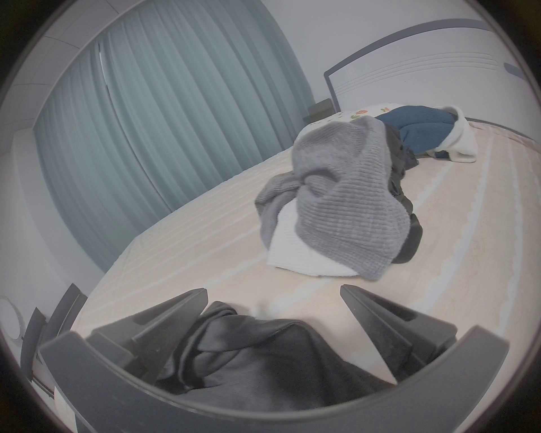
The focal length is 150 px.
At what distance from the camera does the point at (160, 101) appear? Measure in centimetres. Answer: 82.1 cm
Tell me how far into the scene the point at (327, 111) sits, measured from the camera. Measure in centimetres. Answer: 98.8 cm
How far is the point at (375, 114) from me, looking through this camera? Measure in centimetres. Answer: 40.5 cm
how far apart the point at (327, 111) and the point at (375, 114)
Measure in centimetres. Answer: 75.8 cm
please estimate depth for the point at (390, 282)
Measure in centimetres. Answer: 9.7 cm
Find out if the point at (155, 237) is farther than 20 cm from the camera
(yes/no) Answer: yes
